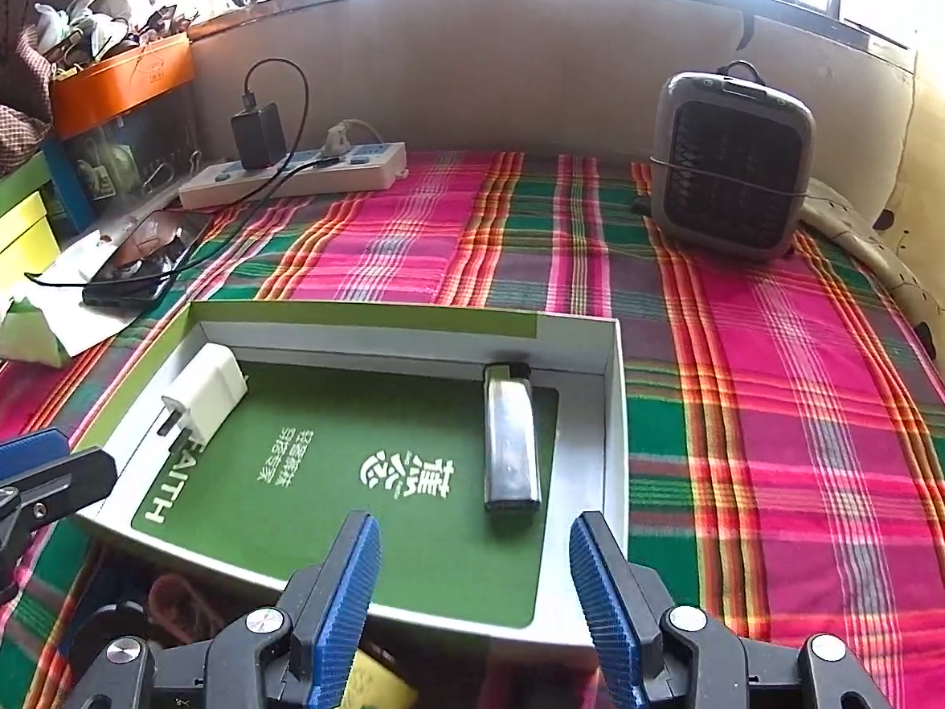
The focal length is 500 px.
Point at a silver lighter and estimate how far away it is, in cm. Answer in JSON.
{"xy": [511, 483], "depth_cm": 19.1}
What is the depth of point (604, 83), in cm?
43.1
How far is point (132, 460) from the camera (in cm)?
21.7
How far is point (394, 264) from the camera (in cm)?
33.0
